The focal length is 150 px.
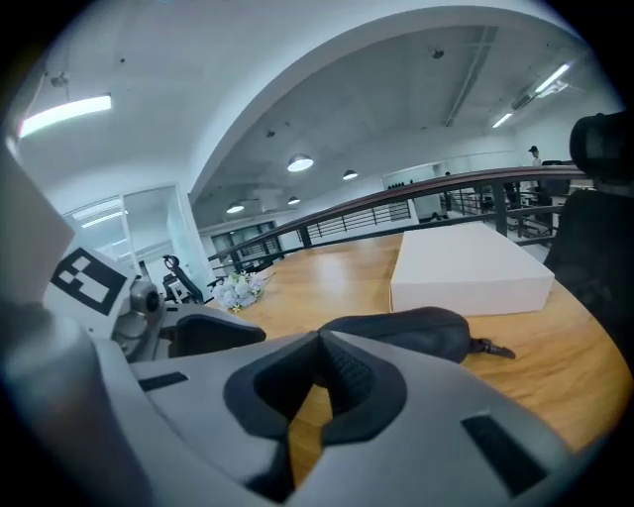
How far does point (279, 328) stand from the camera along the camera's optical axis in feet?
0.882

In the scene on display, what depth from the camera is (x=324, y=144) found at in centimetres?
344.9

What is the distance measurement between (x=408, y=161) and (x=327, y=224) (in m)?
3.790

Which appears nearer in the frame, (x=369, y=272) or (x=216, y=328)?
(x=216, y=328)

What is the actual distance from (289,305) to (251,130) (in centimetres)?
329.3

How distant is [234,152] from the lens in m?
2.572

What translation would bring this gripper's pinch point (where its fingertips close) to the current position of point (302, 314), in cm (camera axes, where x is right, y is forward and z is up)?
(-2.8, 18.8, -6.2)

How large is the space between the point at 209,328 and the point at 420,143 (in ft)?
18.740

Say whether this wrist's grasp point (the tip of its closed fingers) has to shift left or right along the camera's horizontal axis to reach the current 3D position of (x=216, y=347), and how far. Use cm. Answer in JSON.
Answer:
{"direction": "left", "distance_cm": 10.8}

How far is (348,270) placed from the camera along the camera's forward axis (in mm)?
444

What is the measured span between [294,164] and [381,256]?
2716 mm

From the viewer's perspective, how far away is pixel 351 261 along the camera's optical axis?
0.510m

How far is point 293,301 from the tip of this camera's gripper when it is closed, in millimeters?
264

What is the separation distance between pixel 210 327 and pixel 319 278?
0.342 meters

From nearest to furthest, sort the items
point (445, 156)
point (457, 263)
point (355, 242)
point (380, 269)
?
1. point (457, 263)
2. point (380, 269)
3. point (355, 242)
4. point (445, 156)

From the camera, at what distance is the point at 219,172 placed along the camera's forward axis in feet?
9.921

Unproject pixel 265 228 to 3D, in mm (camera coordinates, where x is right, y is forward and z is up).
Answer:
(-2172, 5777, 1202)

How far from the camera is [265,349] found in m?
0.072

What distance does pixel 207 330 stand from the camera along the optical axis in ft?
0.423

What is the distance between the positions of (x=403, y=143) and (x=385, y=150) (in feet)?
1.943

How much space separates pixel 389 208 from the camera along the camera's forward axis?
4.714m

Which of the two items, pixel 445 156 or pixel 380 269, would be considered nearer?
pixel 380 269

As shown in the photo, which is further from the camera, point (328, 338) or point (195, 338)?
point (195, 338)

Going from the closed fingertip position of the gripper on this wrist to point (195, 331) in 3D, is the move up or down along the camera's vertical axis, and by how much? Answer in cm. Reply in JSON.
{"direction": "down", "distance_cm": 2.3}

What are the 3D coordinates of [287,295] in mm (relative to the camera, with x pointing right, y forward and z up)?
(-88, 401, -104)

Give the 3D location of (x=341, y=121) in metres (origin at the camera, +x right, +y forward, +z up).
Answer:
(0.474, 2.628, 3.045)

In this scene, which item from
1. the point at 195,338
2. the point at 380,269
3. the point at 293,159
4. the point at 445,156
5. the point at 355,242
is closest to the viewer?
the point at 195,338
